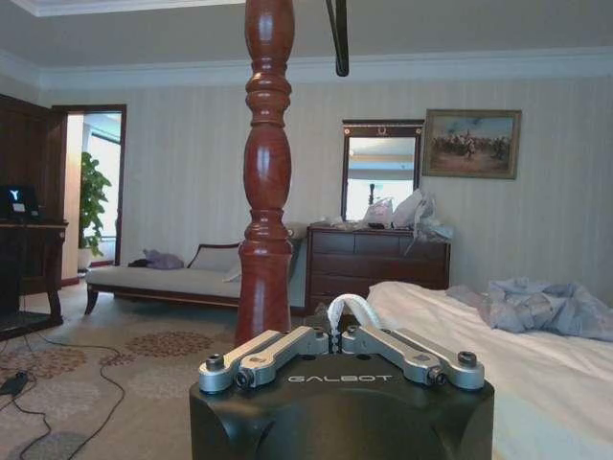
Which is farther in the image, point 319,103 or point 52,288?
point 319,103

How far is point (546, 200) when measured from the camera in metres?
3.252

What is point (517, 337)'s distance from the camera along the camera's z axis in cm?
88.1

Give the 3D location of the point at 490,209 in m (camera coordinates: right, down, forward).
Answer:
(1.615, -0.232, 3.337)

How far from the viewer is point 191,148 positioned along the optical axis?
3849 millimetres

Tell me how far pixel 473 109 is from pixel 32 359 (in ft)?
12.402

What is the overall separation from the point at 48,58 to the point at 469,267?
4666 millimetres

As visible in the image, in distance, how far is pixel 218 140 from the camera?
149.28 inches

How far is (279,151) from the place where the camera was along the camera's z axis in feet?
1.948

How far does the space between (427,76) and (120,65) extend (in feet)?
10.265

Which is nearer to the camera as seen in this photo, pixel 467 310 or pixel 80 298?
pixel 467 310

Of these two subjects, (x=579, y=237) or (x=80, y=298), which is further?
(x=80, y=298)

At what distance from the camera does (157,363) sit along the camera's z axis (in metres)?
2.246

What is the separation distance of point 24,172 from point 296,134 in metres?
2.827

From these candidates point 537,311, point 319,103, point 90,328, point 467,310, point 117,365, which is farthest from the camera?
point 319,103

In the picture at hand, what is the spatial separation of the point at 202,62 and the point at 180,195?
1351mm

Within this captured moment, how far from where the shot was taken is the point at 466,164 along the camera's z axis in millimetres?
3359

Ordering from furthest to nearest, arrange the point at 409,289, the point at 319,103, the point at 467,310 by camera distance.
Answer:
the point at 319,103
the point at 409,289
the point at 467,310

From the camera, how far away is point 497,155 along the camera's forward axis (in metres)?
3.313

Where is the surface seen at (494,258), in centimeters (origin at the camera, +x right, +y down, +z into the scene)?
(164.8, 20.1, 333.5)

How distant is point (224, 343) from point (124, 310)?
51.30 inches

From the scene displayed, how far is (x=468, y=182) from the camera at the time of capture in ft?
11.049

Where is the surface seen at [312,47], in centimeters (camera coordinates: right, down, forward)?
(3.7, -167.9, 335.6)
